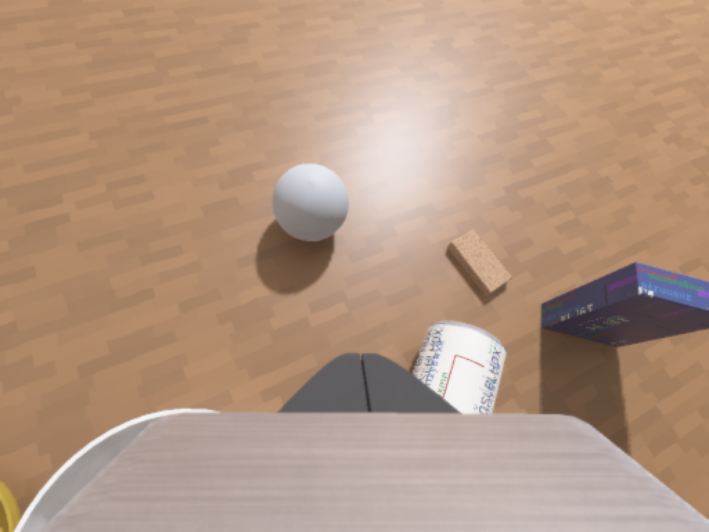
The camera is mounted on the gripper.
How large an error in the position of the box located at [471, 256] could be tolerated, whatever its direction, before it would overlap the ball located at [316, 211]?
Roughly 3.6 in
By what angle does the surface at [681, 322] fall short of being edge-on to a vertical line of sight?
Roughly 0 deg
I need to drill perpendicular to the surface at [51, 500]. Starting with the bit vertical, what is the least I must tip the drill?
Roughly 89 deg
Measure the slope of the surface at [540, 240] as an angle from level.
Roughly 0 deg
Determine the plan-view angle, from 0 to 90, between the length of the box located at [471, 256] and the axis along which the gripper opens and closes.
Roughly 56 deg
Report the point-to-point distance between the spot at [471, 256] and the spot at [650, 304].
Roughly 4.6 in
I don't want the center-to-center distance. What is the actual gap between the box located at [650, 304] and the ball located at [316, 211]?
Roughly 6.9 in
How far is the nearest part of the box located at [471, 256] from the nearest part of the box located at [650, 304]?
Roughly 1.3 in
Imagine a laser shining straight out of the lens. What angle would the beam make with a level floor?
Roughly 66 deg
